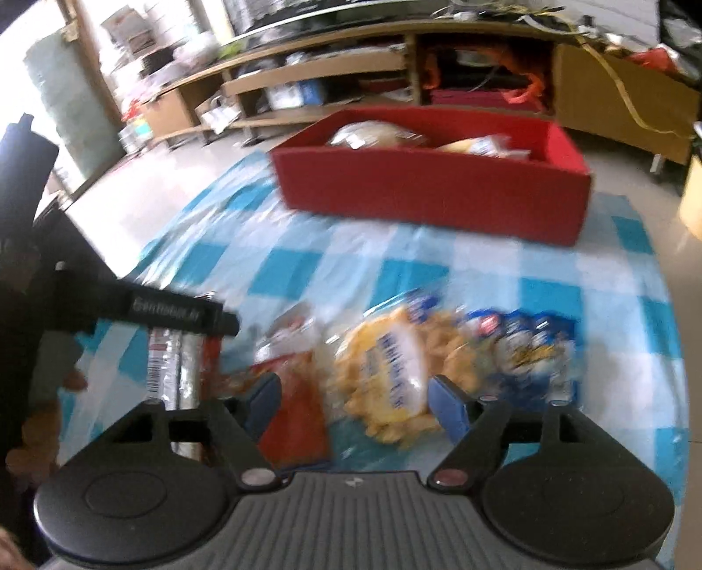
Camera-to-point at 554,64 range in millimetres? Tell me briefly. Depth: 564mm.
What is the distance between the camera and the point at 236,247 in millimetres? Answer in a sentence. It's 316mm away.
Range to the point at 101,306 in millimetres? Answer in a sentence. That's 104mm.
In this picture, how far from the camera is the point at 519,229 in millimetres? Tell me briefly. Roughly 243mm.
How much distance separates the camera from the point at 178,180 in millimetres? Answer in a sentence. I'd say 1198mm.
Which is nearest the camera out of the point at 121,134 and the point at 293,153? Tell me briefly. Looks like the point at 293,153.
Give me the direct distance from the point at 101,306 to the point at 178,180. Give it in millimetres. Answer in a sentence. It comes to 1387mm.
